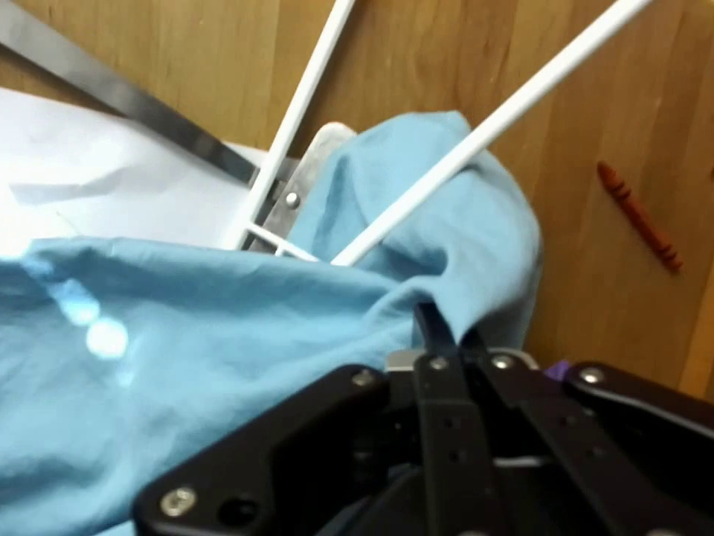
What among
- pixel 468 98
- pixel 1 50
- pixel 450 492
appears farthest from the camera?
pixel 468 98

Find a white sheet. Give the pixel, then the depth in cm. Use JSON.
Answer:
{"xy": [15, 150], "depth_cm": 21.8}

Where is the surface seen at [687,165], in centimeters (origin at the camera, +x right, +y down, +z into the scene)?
(18.6, -5.8, 31.3)

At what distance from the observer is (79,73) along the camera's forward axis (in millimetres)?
215

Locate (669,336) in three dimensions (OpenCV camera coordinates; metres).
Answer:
(0.191, 0.042, 0.339)

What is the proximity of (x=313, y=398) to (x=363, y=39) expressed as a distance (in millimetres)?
189

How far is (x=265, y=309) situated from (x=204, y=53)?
0.11 meters

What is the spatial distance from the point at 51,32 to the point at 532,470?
8.93 inches

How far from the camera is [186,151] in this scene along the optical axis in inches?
9.34

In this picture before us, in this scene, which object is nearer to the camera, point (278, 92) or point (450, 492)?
point (450, 492)

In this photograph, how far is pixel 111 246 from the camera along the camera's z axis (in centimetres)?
20.9

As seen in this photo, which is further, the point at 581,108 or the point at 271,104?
the point at 581,108

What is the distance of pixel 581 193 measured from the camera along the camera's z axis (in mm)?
299

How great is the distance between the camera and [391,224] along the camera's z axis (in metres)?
0.19

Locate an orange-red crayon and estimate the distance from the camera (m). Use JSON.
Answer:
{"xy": [639, 216], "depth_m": 0.308}

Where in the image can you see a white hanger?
(488, 133)

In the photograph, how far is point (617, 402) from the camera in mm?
113

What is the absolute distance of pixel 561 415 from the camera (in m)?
0.10

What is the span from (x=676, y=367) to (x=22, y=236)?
0.37 metres

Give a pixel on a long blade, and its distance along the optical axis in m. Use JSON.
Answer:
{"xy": [112, 82], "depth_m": 0.221}

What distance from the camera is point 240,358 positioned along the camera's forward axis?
210 millimetres
